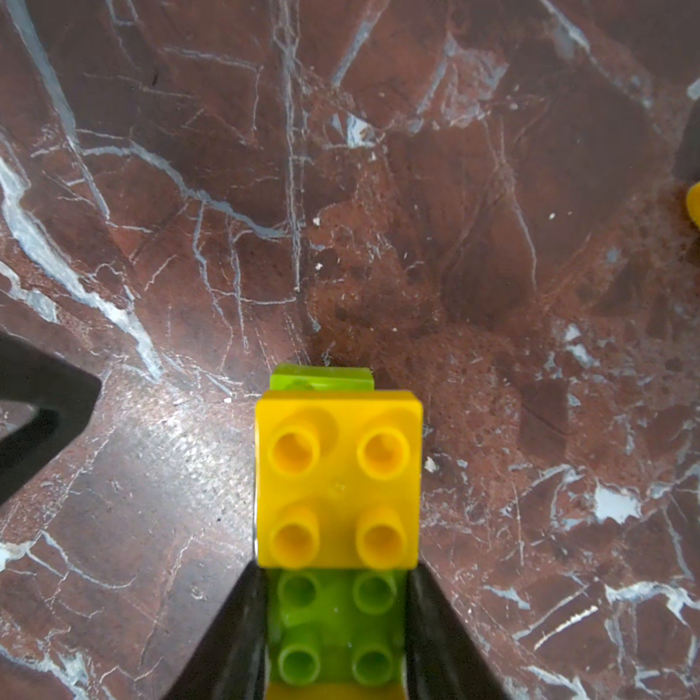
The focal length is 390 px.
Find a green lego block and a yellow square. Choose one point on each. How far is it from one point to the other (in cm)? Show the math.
Green lego block: at (336, 611), depth ≈ 8.2 cm
Yellow square: at (336, 441), depth ≈ 7.5 cm
Offset in the image plane ≈ 3.4 cm
Depth offset = 8.2 - 7.5 = 0.7 cm
Total distance = sqrt(offset in the image plane^2 + depth offset^2) = sqrt(3.4^2 + 0.7^2) = 3.5 cm
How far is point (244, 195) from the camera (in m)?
0.15
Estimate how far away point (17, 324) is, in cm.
15.7
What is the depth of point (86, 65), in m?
0.14
